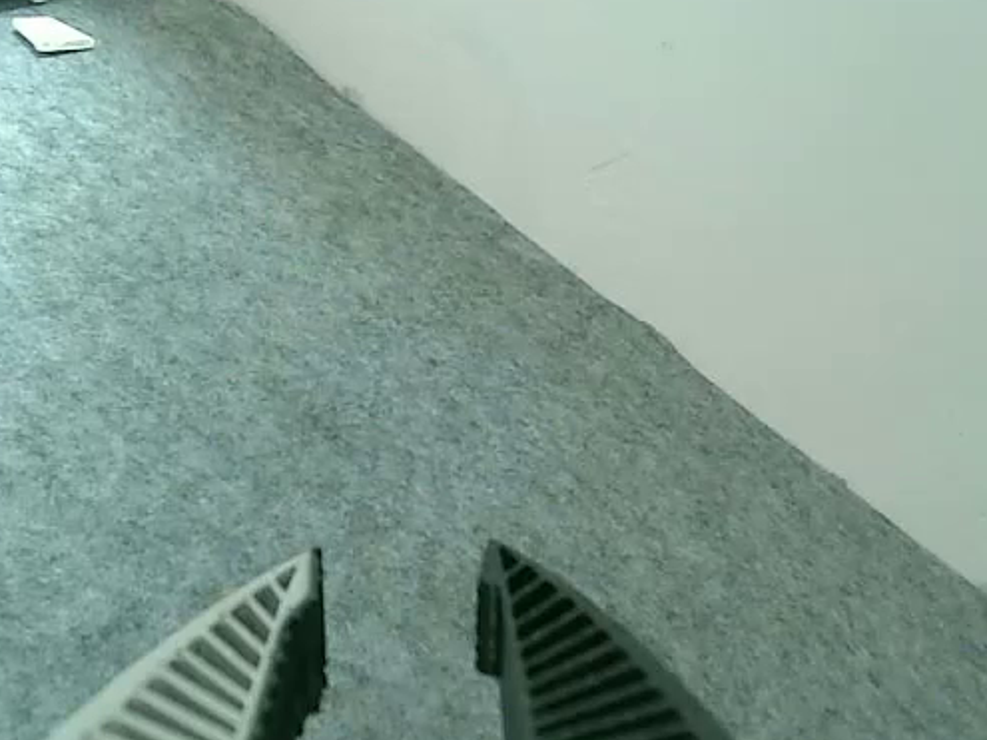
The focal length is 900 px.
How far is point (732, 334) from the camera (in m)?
0.418
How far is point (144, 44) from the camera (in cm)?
41.5
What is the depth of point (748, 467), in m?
0.396
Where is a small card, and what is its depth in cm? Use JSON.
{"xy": [54, 34], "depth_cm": 38.6}
